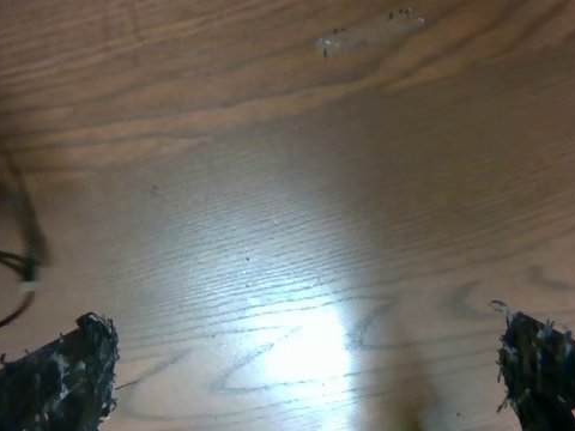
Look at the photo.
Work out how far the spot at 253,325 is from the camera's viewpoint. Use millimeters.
356 millimeters.

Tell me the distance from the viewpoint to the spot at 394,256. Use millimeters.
336 millimeters.

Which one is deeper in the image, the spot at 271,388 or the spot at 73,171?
The spot at 271,388.

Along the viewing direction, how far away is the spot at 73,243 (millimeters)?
334 millimeters.

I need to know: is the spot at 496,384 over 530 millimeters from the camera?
No.

